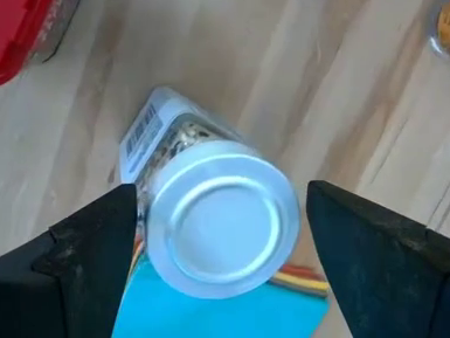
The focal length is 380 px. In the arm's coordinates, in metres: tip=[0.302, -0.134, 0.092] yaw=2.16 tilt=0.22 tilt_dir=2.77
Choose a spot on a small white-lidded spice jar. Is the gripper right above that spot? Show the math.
Small white-lidded spice jar: pixel (217, 197)
Where the gripper would land: (217, 198)
Offset right in the image ≈ -0.003 m
Offset up in the image ≈ 0.006 m
Image right, in the arm's axes = (cos(yaw), sin(yaw)) = (cos(2.16), sin(2.16)) = (-0.556, 0.831)
Image up, in the arm's axes = (-sin(yaw), cos(yaw)) = (-0.831, -0.556)
Move = offset right × image right + offset up × image up = -0.003 × (-0.556, 0.831) + 0.006 × (-0.831, -0.556) = (-0.003, -0.006) m
Target = tip + move = (0.302, -0.134) + (-0.003, -0.006) = (0.299, -0.140) m
Distance to move = √((-0.003)² + (-0.006)²) = 0.007 m
Lined up (within 0.02 m)? 0.007 < 0.02, so yes
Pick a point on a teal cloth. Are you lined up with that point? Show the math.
Teal cloth: pixel (271, 314)
Where the gripper would land: (217, 198)
Offset right in the image ≈ 0.062 m
Offset up in the image ≈ -0.118 m
Image right, in the arm's axes = (cos(yaw), sin(yaw)) = (cos(2.16), sin(2.16)) = (-0.556, 0.831)
Image up, in the arm's axes = (-sin(yaw), cos(yaw)) = (-0.831, -0.556)
Move = offset right × image right + offset up × image up = 0.062 × (-0.556, 0.831) + (-0.118) × (-0.831, -0.556) = (0.064, 0.117) m
Target = tip + move = (0.302, -0.134) + (0.064, 0.117) = (0.366, -0.017) m
Distance to move = √(0.064² + 0.117²) = 0.133 m
Lined up (within 0.02 m)? 0.133 ≥ 0.02, so no
